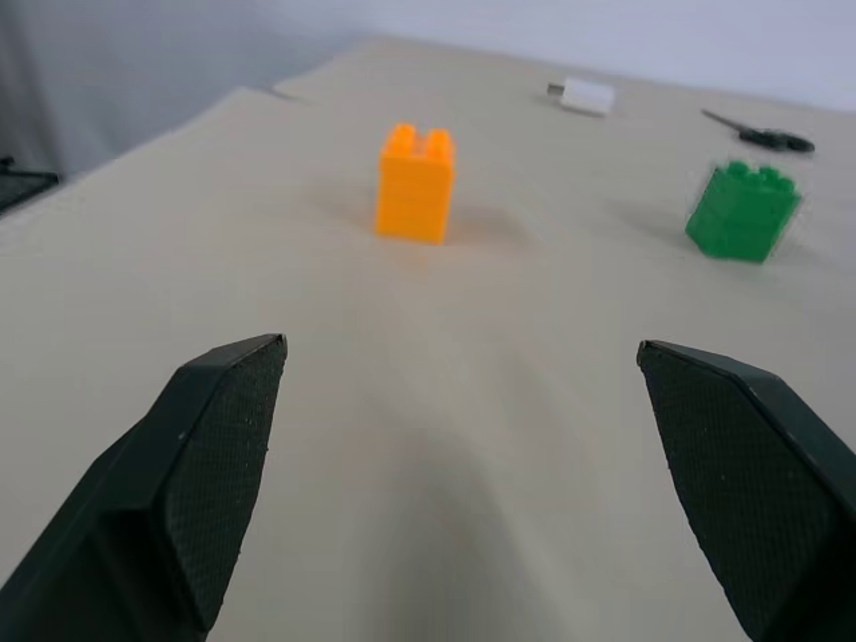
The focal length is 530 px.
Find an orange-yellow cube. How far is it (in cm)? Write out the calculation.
Pixel: (416, 182)
Opposite edges: (379, 178), (451, 187)
Apparent size = √((451 - 379)² + (187 - 178)²) = 73 px
True size ≈ 3.0 cm
Distance from the camera = focal length × true size / apparent size = 530 × 3.0 / 73 = 21.8 cm
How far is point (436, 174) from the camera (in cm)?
22.0
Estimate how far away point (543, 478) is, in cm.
13.0
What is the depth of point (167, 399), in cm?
6.9
